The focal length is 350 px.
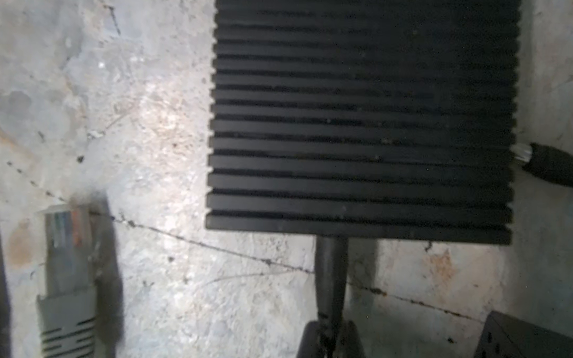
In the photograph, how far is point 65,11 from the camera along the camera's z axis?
0.356 ft

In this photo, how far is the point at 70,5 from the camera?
0.11 meters

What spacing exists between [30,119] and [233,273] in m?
0.07

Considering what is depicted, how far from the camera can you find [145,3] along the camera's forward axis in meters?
0.10

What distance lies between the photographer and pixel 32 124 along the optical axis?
11.4 centimetres

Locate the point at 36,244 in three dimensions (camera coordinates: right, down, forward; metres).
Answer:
(-0.073, 0.017, 0.119)

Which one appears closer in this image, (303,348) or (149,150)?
(303,348)

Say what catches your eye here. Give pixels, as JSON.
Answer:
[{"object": "switch", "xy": [368, 44]}]

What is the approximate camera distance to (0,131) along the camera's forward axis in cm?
11.6

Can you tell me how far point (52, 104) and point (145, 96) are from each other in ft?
0.09

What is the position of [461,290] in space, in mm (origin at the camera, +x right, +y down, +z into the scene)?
(51, 30, 101)

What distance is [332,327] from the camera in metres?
0.09

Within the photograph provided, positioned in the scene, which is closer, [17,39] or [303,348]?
[303,348]

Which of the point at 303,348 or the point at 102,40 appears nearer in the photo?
the point at 303,348

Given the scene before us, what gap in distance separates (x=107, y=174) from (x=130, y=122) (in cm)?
1.6

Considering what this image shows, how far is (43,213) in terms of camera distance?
106 millimetres

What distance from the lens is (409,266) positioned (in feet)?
0.34

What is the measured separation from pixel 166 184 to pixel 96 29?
0.05m
